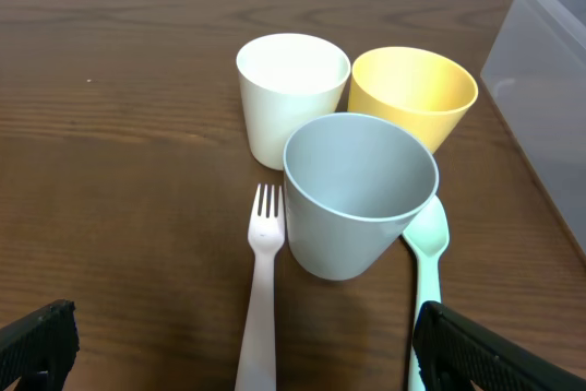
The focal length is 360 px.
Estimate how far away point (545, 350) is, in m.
0.20
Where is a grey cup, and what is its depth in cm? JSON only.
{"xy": [360, 167], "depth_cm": 21.9}
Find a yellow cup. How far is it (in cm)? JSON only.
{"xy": [414, 89], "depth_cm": 25.7}
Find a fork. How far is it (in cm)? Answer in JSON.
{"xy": [271, 234], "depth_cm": 24.6}
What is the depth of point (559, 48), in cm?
24.5
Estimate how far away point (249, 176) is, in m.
0.29
